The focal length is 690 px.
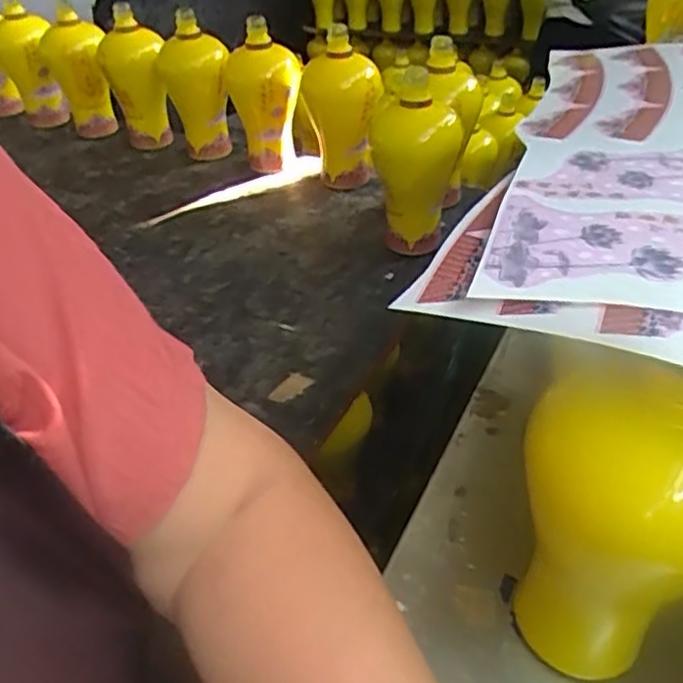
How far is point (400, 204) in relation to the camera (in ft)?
2.719

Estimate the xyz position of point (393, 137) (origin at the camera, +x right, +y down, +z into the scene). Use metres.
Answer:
(0.058, -0.226, 0.765)

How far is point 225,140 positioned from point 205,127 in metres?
0.035

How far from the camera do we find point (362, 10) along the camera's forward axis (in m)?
1.965

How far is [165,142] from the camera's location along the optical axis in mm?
1093

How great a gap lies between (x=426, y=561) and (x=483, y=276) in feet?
0.677

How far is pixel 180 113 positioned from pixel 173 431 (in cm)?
85.2

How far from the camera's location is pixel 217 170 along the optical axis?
1.013m

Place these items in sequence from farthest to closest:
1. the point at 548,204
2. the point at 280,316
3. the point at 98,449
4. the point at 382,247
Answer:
1. the point at 382,247
2. the point at 280,316
3. the point at 548,204
4. the point at 98,449

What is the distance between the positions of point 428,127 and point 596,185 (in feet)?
1.276

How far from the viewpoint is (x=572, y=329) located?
0.953 ft

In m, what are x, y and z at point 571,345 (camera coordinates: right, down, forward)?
(0.097, 0.002, 0.291)

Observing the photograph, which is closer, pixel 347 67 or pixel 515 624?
pixel 515 624

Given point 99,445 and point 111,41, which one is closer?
point 99,445

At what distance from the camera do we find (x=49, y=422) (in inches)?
9.27

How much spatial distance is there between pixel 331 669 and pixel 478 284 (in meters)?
0.175

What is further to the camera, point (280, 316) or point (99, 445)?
point (280, 316)

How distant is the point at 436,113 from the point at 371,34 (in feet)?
4.438

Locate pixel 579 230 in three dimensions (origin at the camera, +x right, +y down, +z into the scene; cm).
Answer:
(11.9, -5.6, 34.7)

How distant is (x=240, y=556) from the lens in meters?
0.283

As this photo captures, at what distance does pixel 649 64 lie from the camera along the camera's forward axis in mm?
536

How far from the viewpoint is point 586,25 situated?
4.259 feet

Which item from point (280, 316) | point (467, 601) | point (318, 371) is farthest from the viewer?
point (280, 316)
